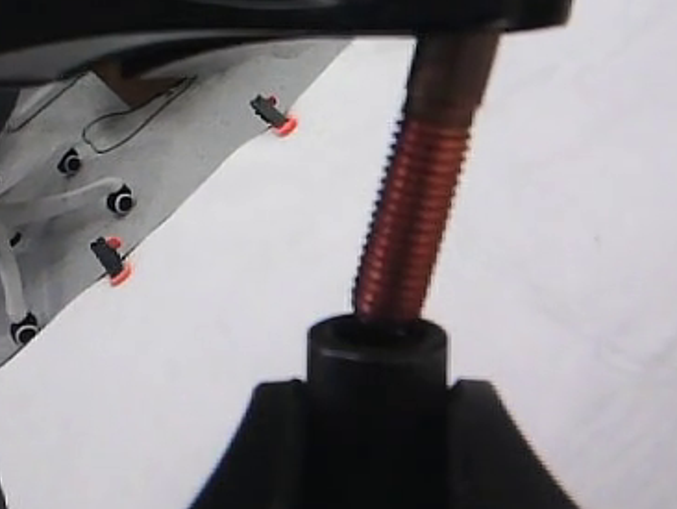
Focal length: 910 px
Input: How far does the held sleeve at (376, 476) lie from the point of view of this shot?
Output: I'd say 10.7 cm.
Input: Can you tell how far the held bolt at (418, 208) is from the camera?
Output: It's 10.7 cm away.
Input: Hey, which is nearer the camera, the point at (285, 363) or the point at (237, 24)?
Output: The point at (237, 24) is nearer.
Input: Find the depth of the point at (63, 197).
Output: It's about 220.5 cm away.
